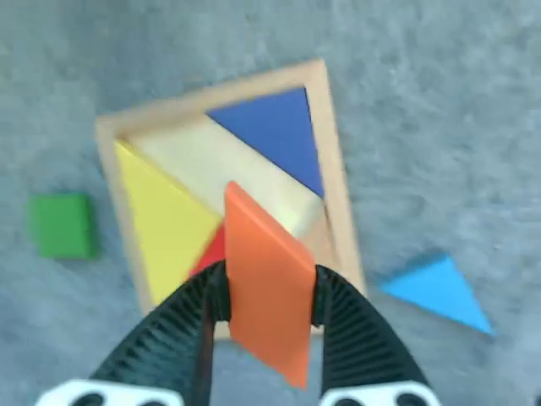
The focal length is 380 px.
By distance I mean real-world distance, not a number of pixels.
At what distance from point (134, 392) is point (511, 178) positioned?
0.508 ft

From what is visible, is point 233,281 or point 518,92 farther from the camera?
point 518,92

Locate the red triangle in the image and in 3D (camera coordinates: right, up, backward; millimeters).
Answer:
(212, 250), at (-34, -24, -190)

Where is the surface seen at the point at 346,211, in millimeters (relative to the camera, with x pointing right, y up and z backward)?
(30, -4, -170)

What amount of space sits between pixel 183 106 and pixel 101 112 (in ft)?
0.18

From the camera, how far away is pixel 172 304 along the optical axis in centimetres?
10.0

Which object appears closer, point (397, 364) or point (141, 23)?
point (397, 364)

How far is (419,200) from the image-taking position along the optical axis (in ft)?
0.55

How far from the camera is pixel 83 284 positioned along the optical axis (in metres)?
0.23

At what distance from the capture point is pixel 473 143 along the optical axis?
0.16 meters

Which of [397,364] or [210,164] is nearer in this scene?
[397,364]

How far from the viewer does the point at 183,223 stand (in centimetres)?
19.3

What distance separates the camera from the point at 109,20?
196 mm

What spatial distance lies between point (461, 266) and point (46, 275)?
0.24m

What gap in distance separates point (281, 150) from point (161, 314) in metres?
0.10

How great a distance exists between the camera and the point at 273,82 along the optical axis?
0.17 metres

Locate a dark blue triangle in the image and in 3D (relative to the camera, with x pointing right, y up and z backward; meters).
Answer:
(275, 136), at (-0.002, 0.030, -0.173)

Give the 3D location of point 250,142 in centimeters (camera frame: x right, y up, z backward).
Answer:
(-1.4, 2.8, -17.7)

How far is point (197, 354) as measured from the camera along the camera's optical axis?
86 mm
